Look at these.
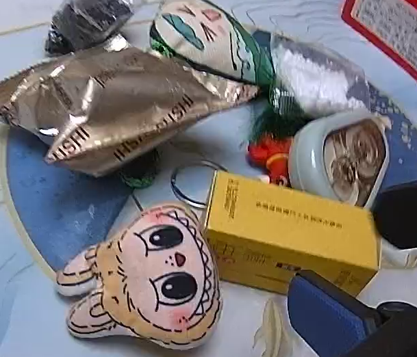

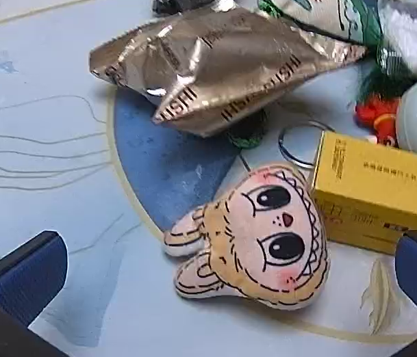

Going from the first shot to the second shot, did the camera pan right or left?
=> Left.
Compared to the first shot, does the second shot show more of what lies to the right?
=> No.
